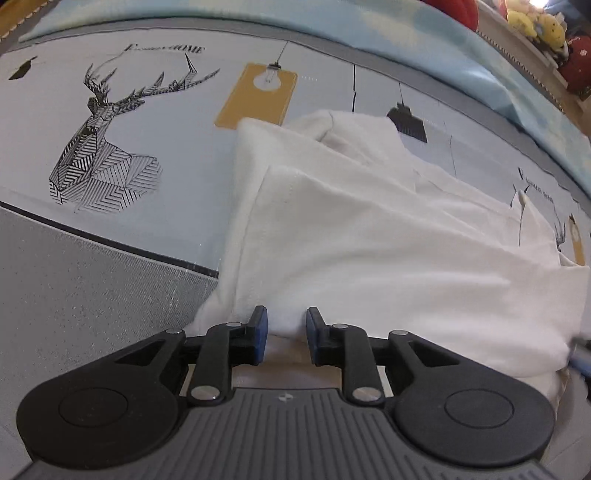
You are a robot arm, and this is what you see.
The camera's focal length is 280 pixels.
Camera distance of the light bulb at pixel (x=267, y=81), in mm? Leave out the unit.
255
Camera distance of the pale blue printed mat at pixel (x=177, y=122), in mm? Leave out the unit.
217
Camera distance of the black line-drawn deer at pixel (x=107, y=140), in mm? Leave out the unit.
199
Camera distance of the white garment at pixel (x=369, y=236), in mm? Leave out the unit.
169
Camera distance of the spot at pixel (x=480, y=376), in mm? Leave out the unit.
58
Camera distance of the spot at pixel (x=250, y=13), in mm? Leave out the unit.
296
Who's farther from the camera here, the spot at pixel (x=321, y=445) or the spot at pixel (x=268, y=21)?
spot at pixel (x=268, y=21)
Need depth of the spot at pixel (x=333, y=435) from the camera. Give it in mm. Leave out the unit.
47
